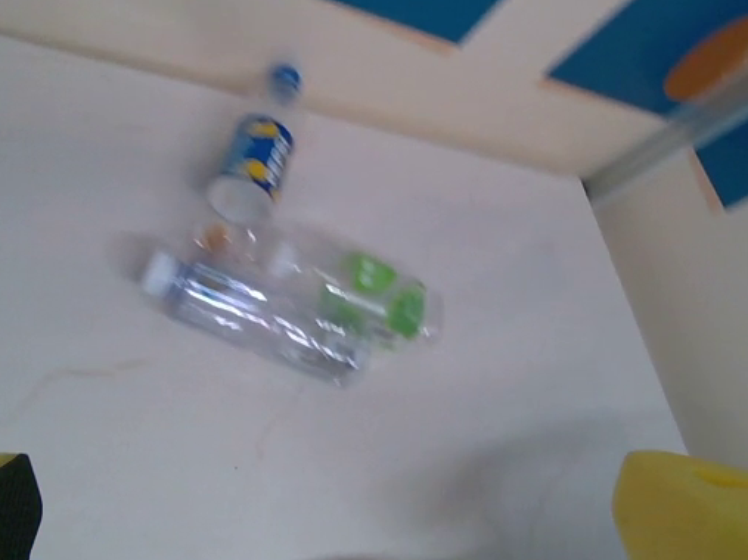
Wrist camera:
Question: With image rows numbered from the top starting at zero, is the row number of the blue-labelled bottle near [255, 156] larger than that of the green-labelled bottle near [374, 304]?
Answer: no

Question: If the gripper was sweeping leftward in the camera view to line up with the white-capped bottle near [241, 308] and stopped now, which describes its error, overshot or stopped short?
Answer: stopped short

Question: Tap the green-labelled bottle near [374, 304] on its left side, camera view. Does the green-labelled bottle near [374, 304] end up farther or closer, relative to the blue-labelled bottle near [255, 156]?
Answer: farther

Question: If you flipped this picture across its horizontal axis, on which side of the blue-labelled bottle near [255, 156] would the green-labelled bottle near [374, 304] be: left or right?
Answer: right

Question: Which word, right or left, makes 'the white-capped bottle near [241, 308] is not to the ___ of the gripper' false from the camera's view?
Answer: left

